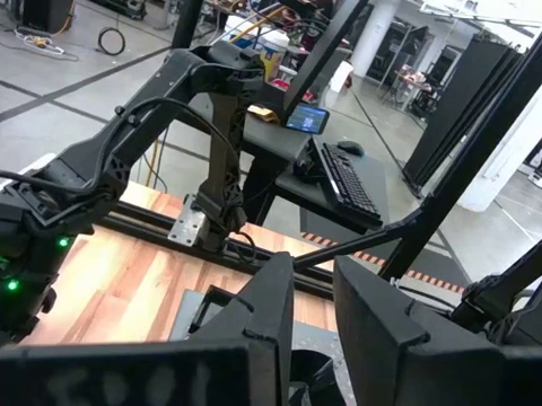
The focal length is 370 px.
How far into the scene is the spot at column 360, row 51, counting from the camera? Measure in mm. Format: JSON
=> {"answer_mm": 5109}
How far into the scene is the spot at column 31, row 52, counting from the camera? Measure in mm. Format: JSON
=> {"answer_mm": 3233}
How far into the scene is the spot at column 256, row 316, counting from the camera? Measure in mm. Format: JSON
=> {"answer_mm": 68}
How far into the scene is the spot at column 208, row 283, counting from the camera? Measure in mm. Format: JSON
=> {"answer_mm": 680}
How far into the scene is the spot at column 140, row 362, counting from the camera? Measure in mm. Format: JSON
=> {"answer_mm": 36}
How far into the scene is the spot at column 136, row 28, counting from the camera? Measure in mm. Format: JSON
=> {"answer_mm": 5085}
